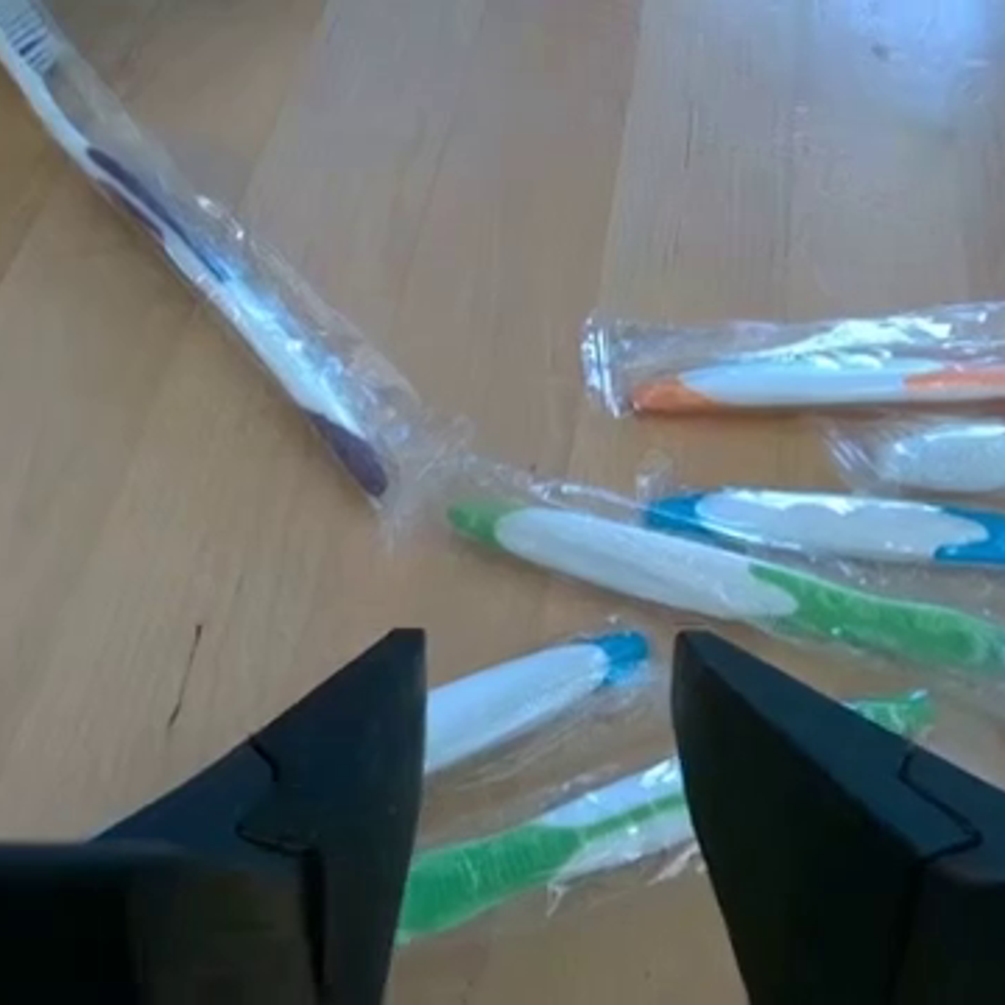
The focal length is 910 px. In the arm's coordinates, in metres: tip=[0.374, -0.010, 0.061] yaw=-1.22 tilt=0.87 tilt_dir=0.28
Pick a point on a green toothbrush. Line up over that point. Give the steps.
Green toothbrush: at (618, 824)
Spot straight below the gripper: (492, 790)
Offset right in the image ~ 0.021 m
Offset up in the image ~ -0.008 m
Image right, in the arm's axes = (cos(yaw), sin(yaw)) = (cos(-1.22), sin(-1.22)) = (0.344, -0.939)
Image up, in the arm's axes = (-sin(yaw), cos(yaw)) = (0.939, 0.344)
Move = offset right * image right + offset up * image up = 0.021 * (0.344, -0.939) + (-0.008) * (0.939, 0.344) = (0.000, -0.022) m
Goal = tip + move = (0.374, -0.010) + (0.000, -0.022) = (0.374, -0.032) m
Distance to move = sqrt(0.000**2 + (-0.022)**2) = 0.022 m
Lined up before the move (within 0.02 m)? 0.022 >= 0.02, so no
